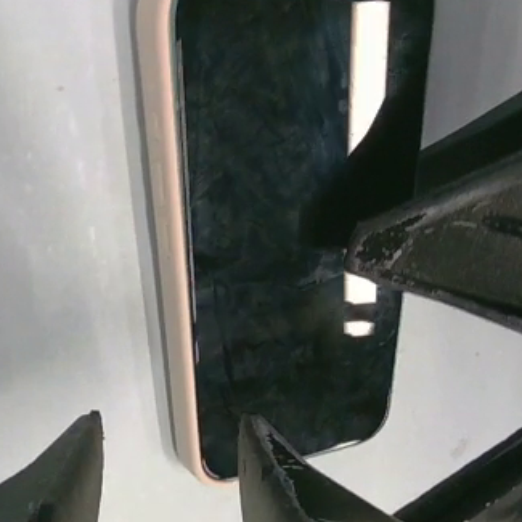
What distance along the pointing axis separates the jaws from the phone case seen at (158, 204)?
around 5.4 cm
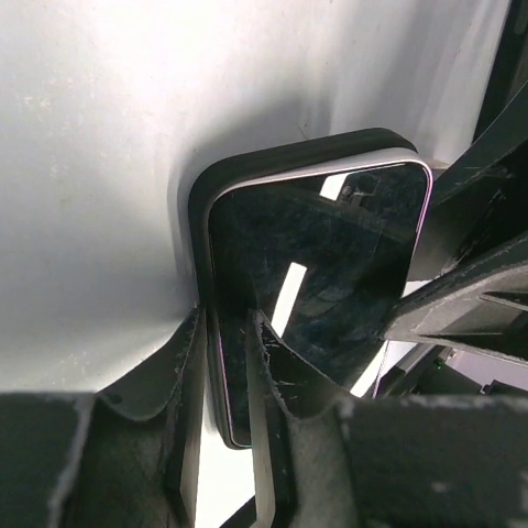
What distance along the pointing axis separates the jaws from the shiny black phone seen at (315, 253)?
around 1.1 cm
